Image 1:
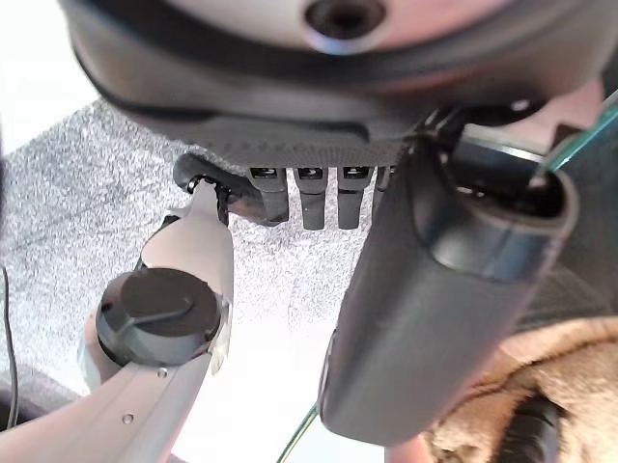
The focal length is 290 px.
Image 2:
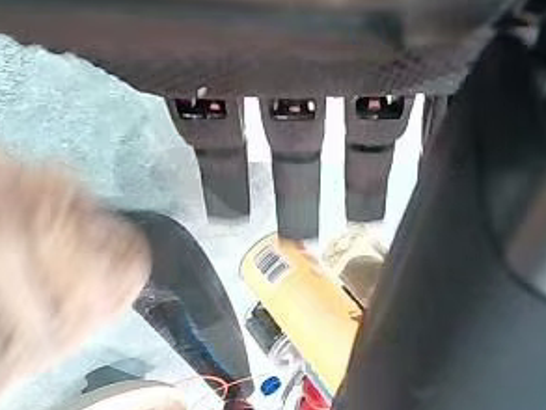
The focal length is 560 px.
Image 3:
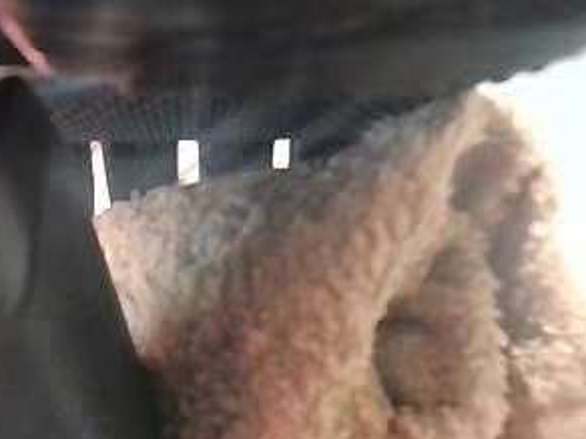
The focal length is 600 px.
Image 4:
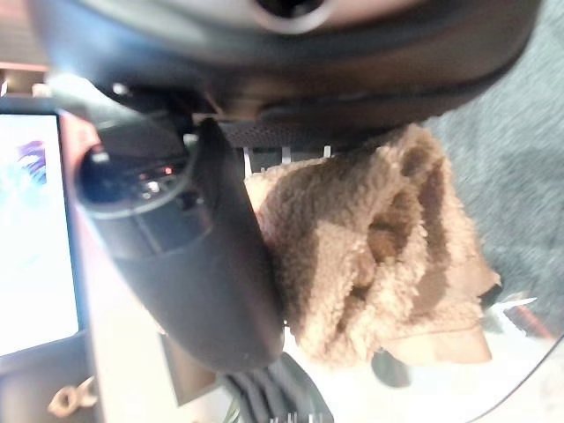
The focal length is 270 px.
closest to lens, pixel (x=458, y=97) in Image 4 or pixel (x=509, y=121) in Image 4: Pixel (x=458, y=97) in Image 4
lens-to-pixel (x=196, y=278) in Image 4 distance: 64 millimeters
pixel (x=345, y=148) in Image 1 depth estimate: 72 millimeters
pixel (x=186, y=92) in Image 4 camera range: 55 millimeters
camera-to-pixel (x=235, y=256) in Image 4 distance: 67 millimeters
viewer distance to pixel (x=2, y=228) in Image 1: 596 millimeters
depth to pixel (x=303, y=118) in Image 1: 57 millimeters
